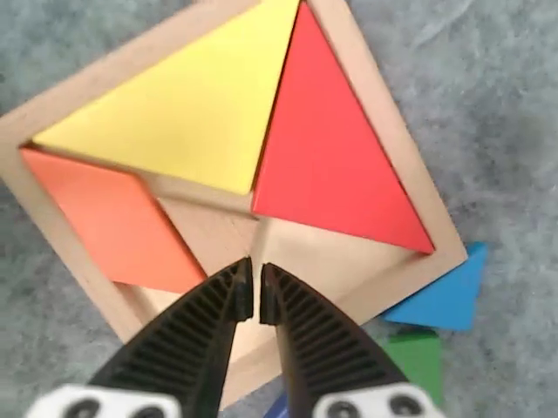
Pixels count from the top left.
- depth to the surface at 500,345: 0.160 m
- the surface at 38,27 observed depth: 0.127 m
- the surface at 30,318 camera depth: 0.138 m
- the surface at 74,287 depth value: 0.139 m
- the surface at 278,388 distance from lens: 0.154 m
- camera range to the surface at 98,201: 0.128 m
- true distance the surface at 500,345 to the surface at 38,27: 0.205 m
